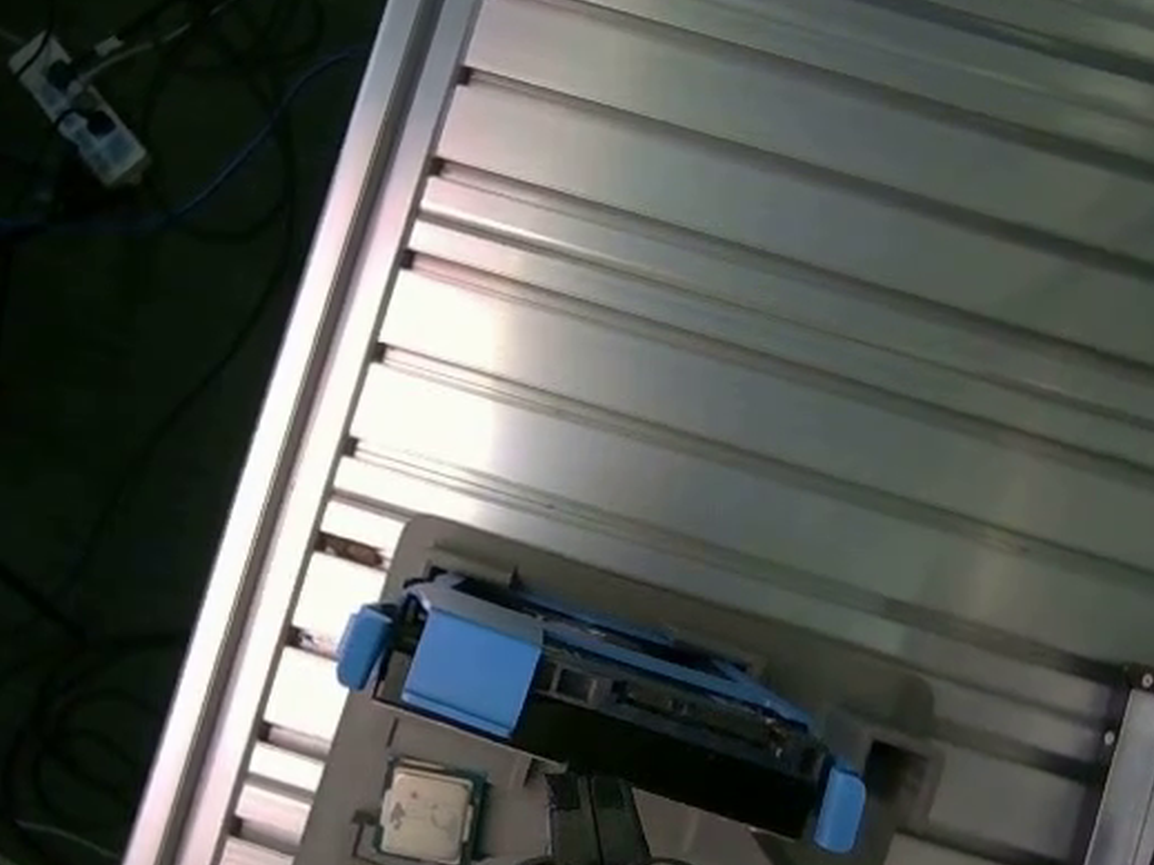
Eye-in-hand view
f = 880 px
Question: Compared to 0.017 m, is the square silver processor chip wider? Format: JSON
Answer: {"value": true}

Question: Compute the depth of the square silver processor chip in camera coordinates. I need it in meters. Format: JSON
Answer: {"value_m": 0.329}

